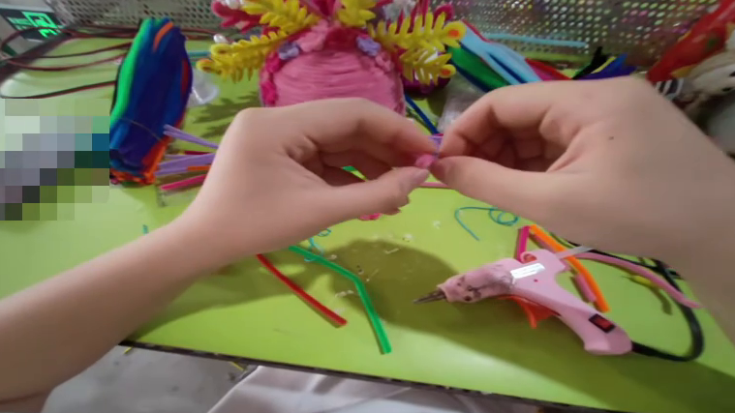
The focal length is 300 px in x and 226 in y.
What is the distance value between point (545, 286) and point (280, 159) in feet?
0.711

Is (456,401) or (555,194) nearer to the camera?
(555,194)

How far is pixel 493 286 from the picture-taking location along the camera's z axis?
8.52 inches

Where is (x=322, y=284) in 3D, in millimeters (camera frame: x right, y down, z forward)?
(-37, 85, 233)

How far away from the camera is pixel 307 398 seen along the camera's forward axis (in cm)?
27.0

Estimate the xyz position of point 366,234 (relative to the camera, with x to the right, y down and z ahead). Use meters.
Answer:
(-0.001, 0.036, 0.280)

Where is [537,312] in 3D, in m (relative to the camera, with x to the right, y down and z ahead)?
(0.127, 0.105, 0.213)

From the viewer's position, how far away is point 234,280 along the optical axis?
0.232 metres

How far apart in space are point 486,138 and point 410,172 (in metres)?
0.043

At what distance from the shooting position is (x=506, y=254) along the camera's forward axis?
0.270 metres

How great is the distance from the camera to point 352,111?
12.6 centimetres

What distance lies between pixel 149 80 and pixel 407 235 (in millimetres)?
339

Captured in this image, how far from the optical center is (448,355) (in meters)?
0.192

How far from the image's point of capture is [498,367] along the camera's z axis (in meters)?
0.188

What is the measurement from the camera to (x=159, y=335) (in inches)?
7.76

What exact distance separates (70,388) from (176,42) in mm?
1160

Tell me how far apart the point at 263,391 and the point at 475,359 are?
24.1cm

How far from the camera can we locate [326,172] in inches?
6.73

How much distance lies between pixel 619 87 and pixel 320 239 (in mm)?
220
